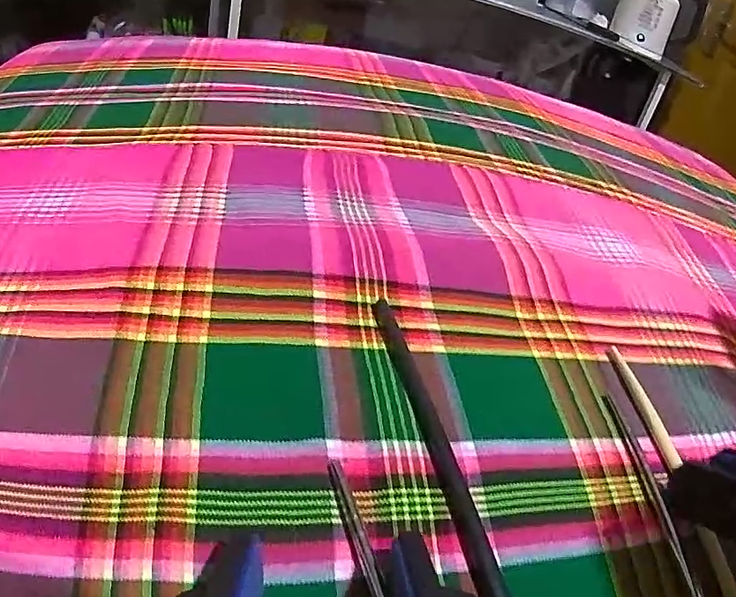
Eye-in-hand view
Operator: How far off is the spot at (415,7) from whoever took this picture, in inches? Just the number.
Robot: 51.7
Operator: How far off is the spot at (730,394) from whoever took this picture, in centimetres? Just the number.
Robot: 20.6
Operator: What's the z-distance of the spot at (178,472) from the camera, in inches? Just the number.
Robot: 5.0
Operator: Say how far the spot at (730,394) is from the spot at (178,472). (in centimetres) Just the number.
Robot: 23.0
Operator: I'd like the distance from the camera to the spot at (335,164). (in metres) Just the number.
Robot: 0.266
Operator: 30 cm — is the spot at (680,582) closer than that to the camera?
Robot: Yes.
